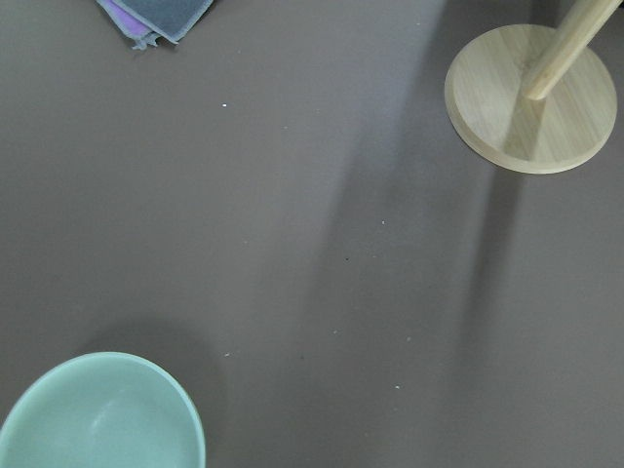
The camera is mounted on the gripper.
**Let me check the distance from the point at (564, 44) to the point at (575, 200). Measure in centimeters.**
That's roughly 12.7 cm.

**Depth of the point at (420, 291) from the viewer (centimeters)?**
Approximately 36.1 cm.

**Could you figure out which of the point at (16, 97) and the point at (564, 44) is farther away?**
It's the point at (16, 97).

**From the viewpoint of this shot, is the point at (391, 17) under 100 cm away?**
yes

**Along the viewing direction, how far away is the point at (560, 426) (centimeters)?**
Looks like 32.9 cm.

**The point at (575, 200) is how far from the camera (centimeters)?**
Close to 38.1 cm.

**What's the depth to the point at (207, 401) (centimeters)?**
Maybe 34.0 cm.

